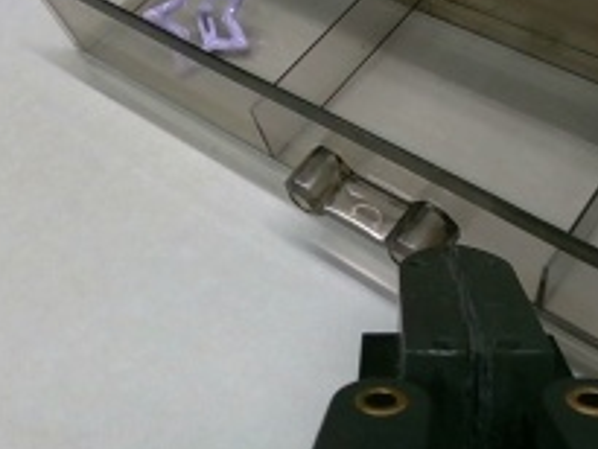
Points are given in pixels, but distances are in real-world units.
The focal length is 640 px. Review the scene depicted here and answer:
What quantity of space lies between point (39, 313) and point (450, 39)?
0.391 ft

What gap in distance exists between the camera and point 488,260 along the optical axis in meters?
0.103

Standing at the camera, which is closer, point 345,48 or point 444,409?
point 444,409

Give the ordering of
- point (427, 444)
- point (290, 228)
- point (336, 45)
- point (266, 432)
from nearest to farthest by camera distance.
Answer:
point (427, 444) → point (266, 432) → point (290, 228) → point (336, 45)

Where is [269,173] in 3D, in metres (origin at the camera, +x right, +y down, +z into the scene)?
(-0.006, -0.012, 0.155)

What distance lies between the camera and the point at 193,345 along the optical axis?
5.24 inches

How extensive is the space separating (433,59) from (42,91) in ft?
0.353

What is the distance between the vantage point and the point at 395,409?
0.066m

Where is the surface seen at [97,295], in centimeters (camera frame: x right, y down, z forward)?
(-4.3, 1.6, 14.5)

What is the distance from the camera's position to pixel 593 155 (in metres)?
0.136

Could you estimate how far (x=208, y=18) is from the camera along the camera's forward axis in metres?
0.188

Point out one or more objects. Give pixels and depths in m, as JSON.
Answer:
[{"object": "small purple star", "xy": [199, 10], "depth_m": 0.190}]

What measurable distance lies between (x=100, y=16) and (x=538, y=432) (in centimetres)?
13.8

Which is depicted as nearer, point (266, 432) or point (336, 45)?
point (266, 432)

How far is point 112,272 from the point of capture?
0.148 metres

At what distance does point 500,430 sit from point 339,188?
0.066 meters

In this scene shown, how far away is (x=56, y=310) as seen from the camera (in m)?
0.146

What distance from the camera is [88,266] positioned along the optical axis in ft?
0.494
